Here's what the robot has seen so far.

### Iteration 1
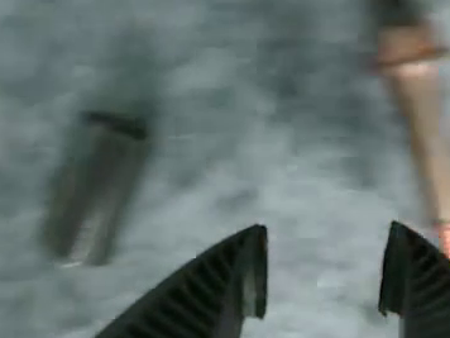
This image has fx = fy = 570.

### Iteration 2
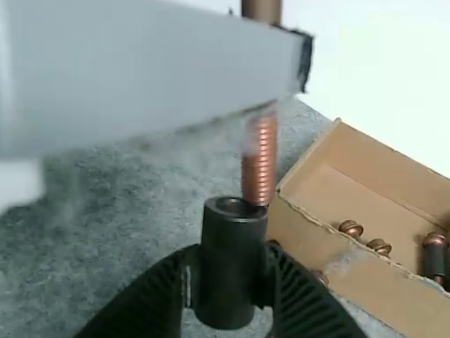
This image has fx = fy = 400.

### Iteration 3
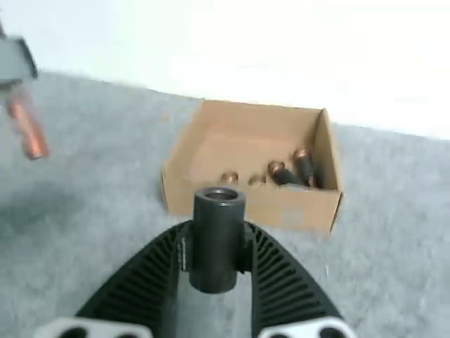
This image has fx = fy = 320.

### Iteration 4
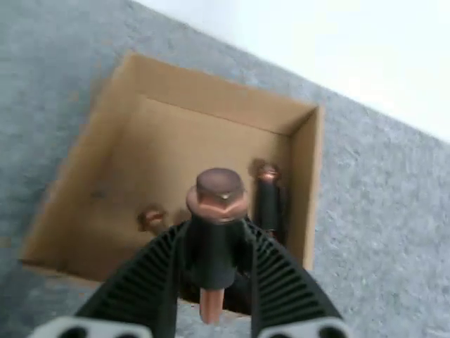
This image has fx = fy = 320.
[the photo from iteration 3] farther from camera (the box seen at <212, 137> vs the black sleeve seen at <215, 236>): the box
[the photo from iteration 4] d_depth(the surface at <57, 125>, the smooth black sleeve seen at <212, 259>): 142 mm
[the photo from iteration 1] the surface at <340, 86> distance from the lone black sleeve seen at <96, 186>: 63 mm
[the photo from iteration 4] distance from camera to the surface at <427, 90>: 282 mm
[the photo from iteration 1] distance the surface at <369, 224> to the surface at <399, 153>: 19 mm
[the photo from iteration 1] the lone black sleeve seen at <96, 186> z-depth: 140 mm
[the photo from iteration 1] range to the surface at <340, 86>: 138 mm
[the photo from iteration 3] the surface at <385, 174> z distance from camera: 355 mm
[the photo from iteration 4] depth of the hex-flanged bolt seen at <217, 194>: 96 mm
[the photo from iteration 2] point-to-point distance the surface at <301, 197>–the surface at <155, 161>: 127 mm
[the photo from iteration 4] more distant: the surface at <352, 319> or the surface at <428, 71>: the surface at <428, 71>
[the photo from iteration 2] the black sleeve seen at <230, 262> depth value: 107 mm
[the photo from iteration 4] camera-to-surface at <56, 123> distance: 251 mm
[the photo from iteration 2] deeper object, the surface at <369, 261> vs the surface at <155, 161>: the surface at <155, 161>
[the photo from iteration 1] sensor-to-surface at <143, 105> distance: 147 mm
